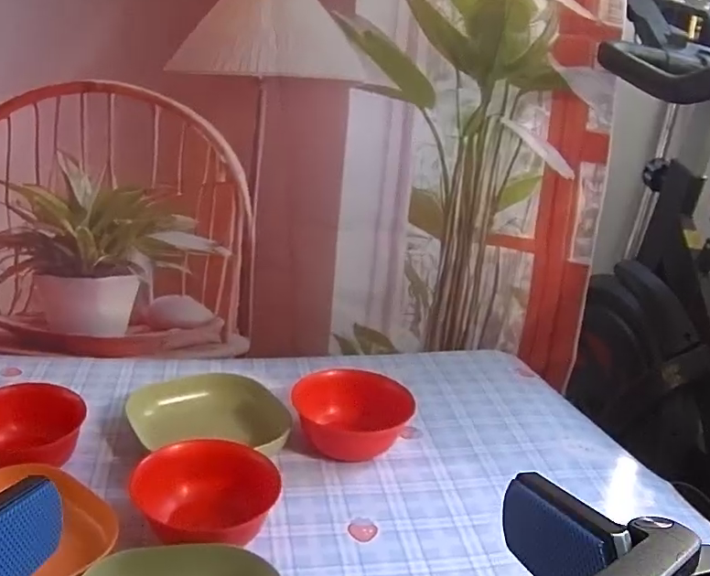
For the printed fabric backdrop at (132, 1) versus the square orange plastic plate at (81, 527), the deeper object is the printed fabric backdrop.
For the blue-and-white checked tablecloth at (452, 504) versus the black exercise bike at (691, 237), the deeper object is the black exercise bike.
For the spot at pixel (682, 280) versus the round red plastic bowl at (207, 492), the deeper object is the spot at pixel (682, 280).
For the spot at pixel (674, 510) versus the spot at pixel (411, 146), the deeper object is the spot at pixel (411, 146).
